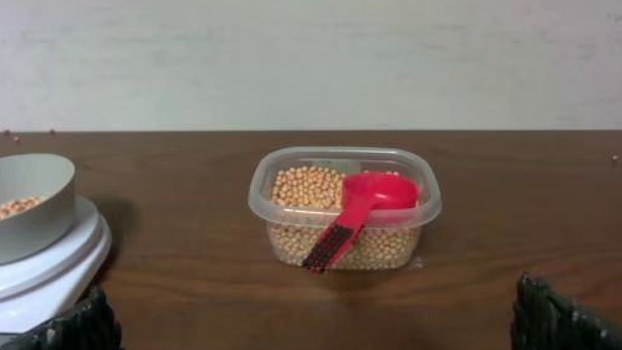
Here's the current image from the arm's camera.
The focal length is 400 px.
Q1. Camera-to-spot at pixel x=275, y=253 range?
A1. Roughly 35.8cm.

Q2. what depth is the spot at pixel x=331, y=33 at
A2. Roughly 56.4cm.

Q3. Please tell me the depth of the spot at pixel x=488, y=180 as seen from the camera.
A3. Roughly 48.1cm.

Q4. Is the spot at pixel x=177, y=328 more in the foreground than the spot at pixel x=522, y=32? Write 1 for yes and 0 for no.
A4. 1

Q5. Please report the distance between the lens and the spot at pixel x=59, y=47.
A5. Roughly 56.9cm.

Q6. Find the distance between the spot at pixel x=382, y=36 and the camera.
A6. Roughly 56.6cm.

